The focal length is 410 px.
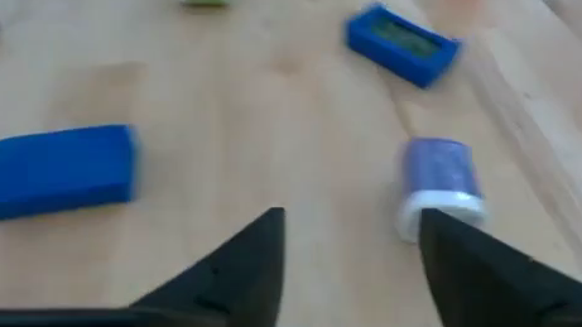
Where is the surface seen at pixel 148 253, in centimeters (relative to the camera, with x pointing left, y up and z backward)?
(5.8, -3.6, -17.1)

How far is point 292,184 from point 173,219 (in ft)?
0.177

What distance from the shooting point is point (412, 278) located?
0.529 ft

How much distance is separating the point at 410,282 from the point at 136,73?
0.187 m

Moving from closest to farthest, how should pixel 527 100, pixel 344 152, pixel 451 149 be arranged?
pixel 451 149
pixel 344 152
pixel 527 100

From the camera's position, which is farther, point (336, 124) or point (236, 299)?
point (336, 124)

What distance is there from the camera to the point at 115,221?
181 millimetres

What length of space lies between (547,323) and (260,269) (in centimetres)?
4.7

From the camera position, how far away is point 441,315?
3.63 inches

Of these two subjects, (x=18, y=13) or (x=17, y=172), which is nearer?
(x=17, y=172)

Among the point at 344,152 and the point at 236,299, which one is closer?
the point at 236,299

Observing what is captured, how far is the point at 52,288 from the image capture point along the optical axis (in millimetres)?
163

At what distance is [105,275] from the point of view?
0.165 metres

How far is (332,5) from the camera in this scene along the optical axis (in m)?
0.282

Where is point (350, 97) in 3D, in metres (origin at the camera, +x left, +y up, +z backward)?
(-0.033, 0.036, -0.225)

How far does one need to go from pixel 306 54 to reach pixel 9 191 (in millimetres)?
165

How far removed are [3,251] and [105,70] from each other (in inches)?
4.52

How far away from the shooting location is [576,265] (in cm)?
16.2

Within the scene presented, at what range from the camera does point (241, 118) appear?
0.217m

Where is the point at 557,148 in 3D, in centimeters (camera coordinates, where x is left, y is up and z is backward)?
(-13.6, 0.8, -20.0)

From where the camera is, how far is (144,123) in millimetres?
216

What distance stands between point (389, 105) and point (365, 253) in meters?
0.090

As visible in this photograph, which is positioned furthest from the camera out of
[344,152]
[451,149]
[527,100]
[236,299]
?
[527,100]
